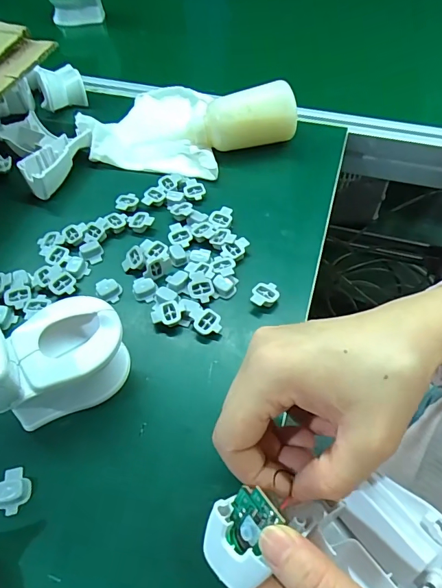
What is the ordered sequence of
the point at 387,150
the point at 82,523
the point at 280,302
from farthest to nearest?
the point at 387,150 → the point at 280,302 → the point at 82,523

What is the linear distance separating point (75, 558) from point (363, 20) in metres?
1.164

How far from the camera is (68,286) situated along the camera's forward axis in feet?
1.187

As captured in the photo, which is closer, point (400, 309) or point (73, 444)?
point (400, 309)

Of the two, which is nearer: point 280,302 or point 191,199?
point 280,302

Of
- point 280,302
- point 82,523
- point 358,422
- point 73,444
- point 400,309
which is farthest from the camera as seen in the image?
point 280,302

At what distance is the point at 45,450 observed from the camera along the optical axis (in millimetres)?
287

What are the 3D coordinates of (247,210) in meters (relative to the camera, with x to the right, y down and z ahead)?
(0.027, -0.084, 0.419)

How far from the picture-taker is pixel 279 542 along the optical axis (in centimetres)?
18.3

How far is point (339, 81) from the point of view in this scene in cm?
117.2

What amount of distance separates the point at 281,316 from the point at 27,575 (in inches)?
9.52

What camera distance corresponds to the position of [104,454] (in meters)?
0.284

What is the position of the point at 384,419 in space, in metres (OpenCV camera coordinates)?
(0.073, 0.056, 0.187)

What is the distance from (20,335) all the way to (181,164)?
0.268 m

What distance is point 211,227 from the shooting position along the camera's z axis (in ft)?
1.307

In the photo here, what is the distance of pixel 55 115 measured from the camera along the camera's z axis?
524mm

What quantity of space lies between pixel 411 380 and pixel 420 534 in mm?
88

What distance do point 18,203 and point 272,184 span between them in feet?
0.876

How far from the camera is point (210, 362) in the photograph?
32.4 centimetres

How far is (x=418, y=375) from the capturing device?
194 mm

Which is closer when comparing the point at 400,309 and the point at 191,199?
the point at 400,309

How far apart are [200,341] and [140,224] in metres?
0.141

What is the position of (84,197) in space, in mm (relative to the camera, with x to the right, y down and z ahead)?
(-146, -103, 444)
